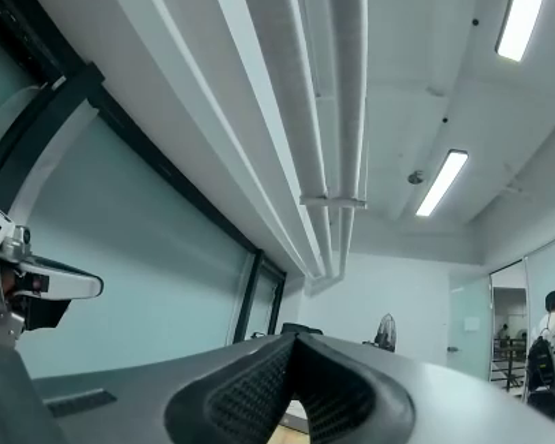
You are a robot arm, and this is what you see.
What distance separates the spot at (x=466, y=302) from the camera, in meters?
approximately 2.32 m

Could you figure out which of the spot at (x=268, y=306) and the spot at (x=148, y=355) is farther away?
the spot at (x=268, y=306)

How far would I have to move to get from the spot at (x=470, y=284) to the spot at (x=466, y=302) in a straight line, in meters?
approximately 0.31 m

